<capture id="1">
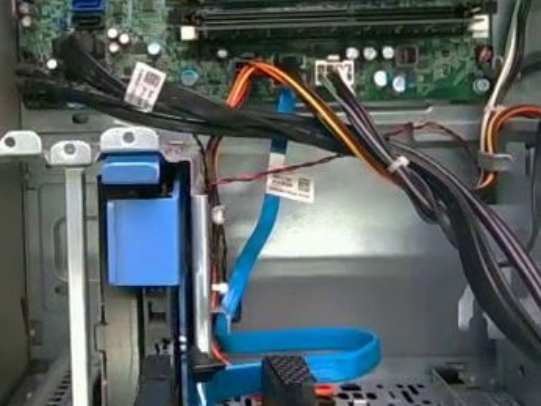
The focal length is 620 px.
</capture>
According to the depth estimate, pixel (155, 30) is 31.3 centimeters from the camera.
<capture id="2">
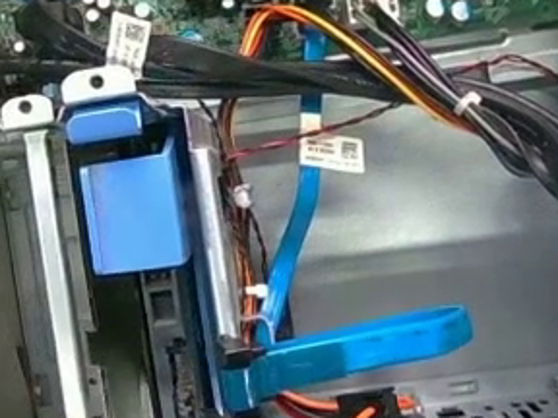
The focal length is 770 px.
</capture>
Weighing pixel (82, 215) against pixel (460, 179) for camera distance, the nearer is pixel (82, 215).
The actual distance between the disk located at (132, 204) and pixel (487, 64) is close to 19.4 centimeters.
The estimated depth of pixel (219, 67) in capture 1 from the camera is 31.6 centimeters.
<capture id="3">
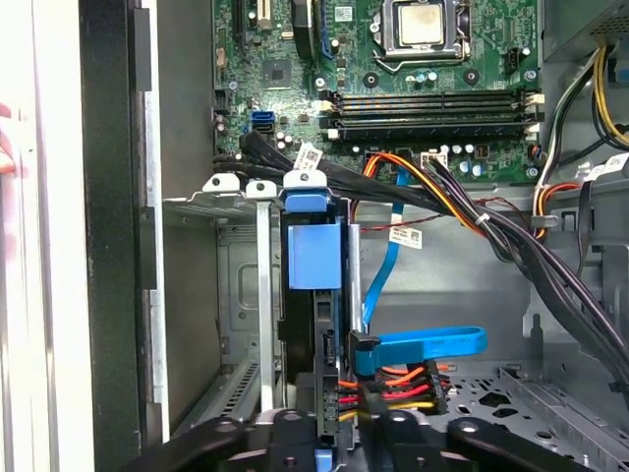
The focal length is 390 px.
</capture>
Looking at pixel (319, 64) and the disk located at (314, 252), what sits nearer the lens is the disk located at (314, 252).
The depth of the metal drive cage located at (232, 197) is 17.1 centimeters.
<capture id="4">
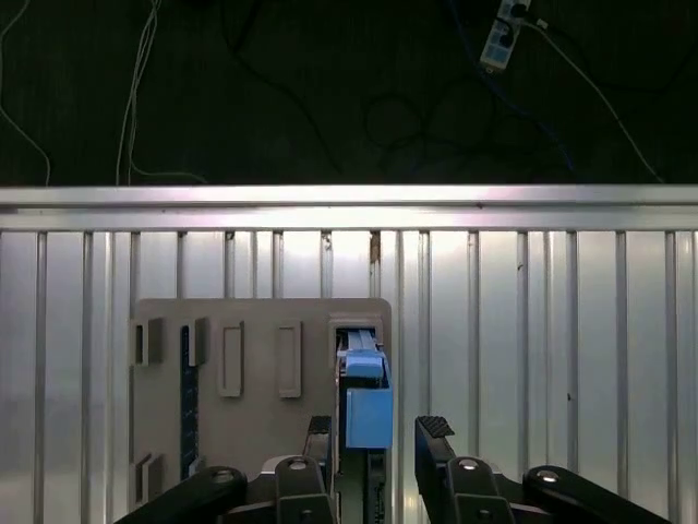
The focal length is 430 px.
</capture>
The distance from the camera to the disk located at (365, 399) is 19.3 centimeters.
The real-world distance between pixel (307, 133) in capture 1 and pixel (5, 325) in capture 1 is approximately 17.0 centimeters.
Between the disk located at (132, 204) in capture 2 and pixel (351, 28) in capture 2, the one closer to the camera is the disk located at (132, 204) in capture 2.
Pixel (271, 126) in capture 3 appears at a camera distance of 29.5 centimeters.
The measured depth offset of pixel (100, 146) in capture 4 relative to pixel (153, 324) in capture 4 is 88.0 centimeters.
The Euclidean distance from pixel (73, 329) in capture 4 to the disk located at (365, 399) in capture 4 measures 28.8 centimeters.
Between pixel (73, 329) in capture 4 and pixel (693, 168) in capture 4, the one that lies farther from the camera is pixel (693, 168) in capture 4.
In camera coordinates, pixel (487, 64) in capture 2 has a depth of 32.1 centimeters.
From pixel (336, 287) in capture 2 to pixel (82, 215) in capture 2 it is 17.7 centimeters.
